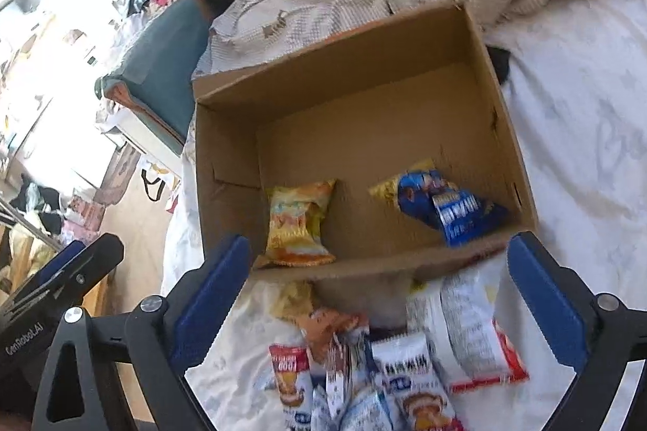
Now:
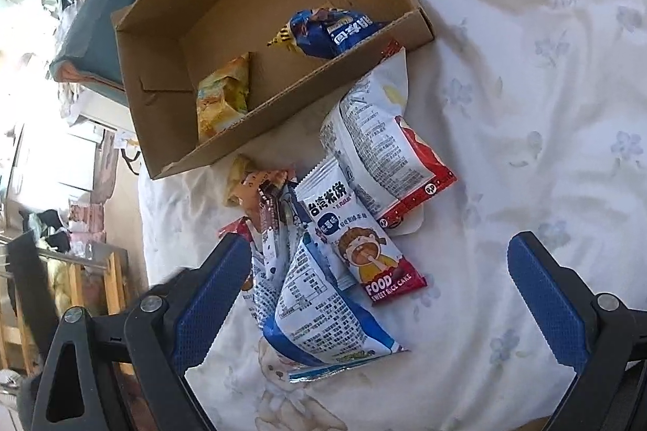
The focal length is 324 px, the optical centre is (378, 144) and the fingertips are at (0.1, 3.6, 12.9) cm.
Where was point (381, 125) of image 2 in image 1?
[479, 324]
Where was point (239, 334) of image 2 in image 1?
out of view
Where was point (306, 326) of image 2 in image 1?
out of view
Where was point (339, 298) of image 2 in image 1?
out of view
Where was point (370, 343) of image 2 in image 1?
out of view
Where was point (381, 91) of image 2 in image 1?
[483, 291]
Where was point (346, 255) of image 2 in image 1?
[407, 409]
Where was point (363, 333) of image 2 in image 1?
out of view
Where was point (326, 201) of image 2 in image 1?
[405, 366]
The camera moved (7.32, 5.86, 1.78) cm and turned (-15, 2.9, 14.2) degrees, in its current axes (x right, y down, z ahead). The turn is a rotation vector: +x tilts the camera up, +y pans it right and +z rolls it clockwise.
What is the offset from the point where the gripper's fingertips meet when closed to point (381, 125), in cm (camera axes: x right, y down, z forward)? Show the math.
Match in image 1: (479, 324)
Lens distortion: too large to triangulate
Estimated depth ≈ 18.3 cm
Right of the camera = (x - centre x) × depth / focal length = (381 - 378) × 18.3 / 324 = 0.2 cm
Down from the camera = (y - centre y) × depth / focal length = (125 - 144) × 18.3 / 324 = -1.1 cm
From the fingertips = (right, down, depth) - fingertips = (0.2, -1.1, 18.3) - (0.1, 3.6, 12.9) = (0.1, -4.7, 5.4) cm
Would the fingertips close on that exact spot? no
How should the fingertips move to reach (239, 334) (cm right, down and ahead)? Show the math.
Match in image 1: out of view, so can't triangulate
Estimated depth ≈ 25.0 cm
Right of the camera ≈ -13.4 cm
Down from the camera ≈ 18.2 cm
From the fingertips = (right, down, depth) - fingertips = (-13.4, 18.2, 25.0) - (0.1, 3.6, 12.9) = (-13.5, 14.6, 12.1) cm
Would the fingertips close on that exact spot? no
